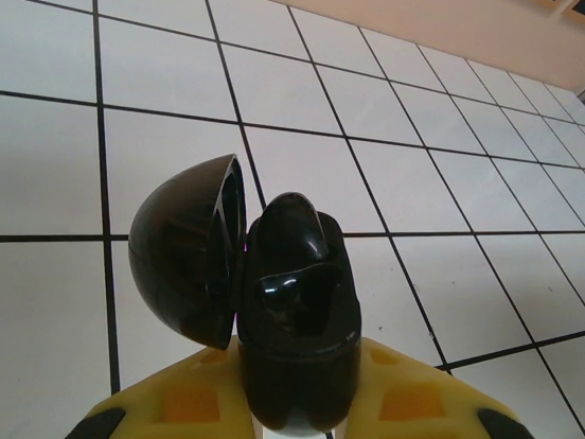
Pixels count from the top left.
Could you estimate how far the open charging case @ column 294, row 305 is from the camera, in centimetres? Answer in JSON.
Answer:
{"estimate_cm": 7.6}
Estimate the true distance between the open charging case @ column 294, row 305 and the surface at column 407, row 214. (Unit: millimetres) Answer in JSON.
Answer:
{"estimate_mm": 287}
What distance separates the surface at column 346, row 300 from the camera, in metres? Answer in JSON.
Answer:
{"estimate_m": 0.075}
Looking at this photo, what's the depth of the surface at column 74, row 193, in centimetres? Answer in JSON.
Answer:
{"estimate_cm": 22.8}
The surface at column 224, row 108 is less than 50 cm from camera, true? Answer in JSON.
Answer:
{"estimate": true}
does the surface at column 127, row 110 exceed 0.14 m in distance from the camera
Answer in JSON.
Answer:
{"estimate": true}
